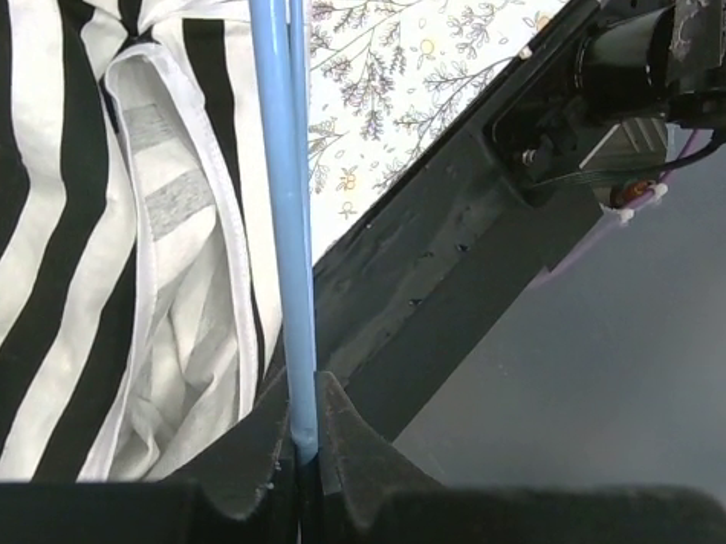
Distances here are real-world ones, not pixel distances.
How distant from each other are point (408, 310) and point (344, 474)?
1.011 ft

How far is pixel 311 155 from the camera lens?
34.3 cm

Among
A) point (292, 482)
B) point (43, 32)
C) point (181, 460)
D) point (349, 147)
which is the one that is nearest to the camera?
point (292, 482)

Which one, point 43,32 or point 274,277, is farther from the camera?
point 274,277

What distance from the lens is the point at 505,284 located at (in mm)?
421

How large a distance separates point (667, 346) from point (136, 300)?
43.7 cm

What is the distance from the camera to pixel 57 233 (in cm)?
25.8

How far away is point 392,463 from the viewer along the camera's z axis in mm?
86

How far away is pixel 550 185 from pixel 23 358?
0.34 m

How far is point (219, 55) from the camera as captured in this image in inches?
11.40

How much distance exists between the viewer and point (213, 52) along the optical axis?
28.8 cm

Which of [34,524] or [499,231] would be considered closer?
[34,524]

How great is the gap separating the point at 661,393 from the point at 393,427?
262mm

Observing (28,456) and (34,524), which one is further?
(28,456)

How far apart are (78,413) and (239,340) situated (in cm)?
8.5

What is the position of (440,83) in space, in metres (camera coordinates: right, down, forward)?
(0.047, -0.115, 0.379)

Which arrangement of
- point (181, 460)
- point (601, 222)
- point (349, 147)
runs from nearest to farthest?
1. point (181, 460)
2. point (349, 147)
3. point (601, 222)

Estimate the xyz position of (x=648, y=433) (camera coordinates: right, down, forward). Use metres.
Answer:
(0.240, 0.136, 0.515)

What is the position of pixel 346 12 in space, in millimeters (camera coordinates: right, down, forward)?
(-10, -145, 345)

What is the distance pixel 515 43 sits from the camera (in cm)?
40.3

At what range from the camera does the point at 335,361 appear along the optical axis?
0.36 metres

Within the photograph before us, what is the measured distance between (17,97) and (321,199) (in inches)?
6.64

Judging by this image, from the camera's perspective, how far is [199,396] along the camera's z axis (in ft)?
1.03
